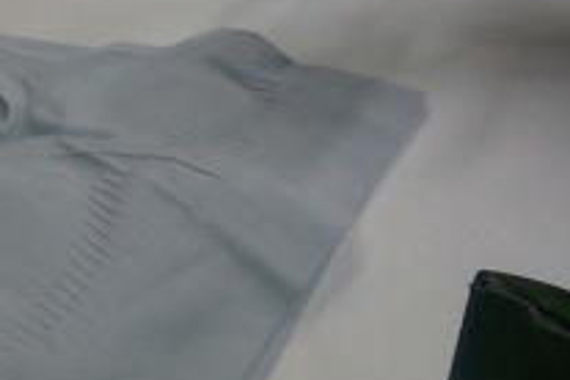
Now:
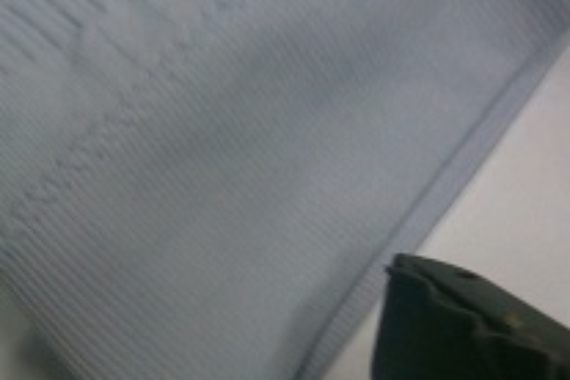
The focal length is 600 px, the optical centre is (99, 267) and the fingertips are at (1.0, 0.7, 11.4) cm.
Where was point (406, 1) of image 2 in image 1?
[215, 295]
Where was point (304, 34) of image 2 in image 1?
[160, 320]
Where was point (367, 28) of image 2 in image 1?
[193, 313]
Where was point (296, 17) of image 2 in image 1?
[154, 313]
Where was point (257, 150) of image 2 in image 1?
[144, 378]
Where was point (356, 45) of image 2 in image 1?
[188, 321]
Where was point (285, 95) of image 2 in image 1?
[155, 349]
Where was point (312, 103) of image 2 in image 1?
[171, 351]
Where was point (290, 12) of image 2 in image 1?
[151, 311]
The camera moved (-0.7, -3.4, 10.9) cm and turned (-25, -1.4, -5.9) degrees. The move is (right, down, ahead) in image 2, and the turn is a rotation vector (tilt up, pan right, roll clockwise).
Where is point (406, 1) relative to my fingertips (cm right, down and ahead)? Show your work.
Match in image 1: (215, 295)
Lens distortion: small
Corrected for the turn = (215, 295) rotated by (25, 1.4, 5.9) degrees = (250, 35)
Disparity in x = 250 - 406 = -156 px
Pixels from centre = 250 - 99 = 151 px
Depth = (focal length · move right - pixels from centre · move ahead) / disparity = (600 · (-0.7) - 151 · 10.9) / (-156) = (-420 - 1645.9) / (-156) = -2065.9 / (-156) = 13.2 cm
Right of the camera = (x - centre x) · depth / focal length = (406 - 99) · 13.2 / 600 = 6.8 cm
Down from the camera = (y - centre y) · depth / focal length = (1 - 267) · 13.2 / 600 = -5.9 cm
Offset = (right, down, depth) - fingertips = (6.8, -5.9, 13.2) - (1.0, 0.7, 11.4) = (5.8, -6.6, 1.8) cm
Between the fingers? no
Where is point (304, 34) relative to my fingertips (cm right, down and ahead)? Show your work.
Match in image 1: (160, 320)
Lens distortion: small
Corrected for the turn = (160, 320) rotated by (25, 1.4, 5.9) degrees = (187, 57)
Disparity in x = 187 - 304 = -117 px
Pixels from centre = 187 - 99 = 88 px
Depth = (focal length · move right - pixels from centre · move ahead) / disparity = (600 · (-0.7) - 88 · 10.9) / (-117) = (-420 - 959.2) / (-117) = -1379.2 / (-117) = 11.8 cm
Right of the camera = (x - centre x) · depth / focal length = (304 - 99) · 11.8 / 600 = 4.0 cm
Down from the camera = (y - centre y) · depth / focal length = (34 - 267) · 11.8 / 600 = -4.6 cm
Offset = (right, down, depth) - fingertips = (4.0, -4.6, 11.8) - (1.0, 0.7, 11.4) = (3.0, -5.3, 0.4) cm
Between the fingers? no
